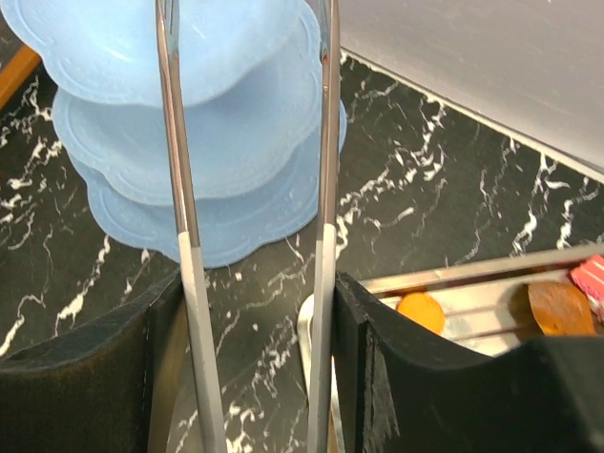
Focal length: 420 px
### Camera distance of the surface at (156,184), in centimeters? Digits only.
27.9

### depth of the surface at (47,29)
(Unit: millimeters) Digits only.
194

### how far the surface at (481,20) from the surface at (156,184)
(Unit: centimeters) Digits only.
29.4

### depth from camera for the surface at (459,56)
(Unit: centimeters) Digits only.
39.3

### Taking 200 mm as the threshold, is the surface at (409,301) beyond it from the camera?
Yes

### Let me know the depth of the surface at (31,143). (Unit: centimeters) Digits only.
39.8

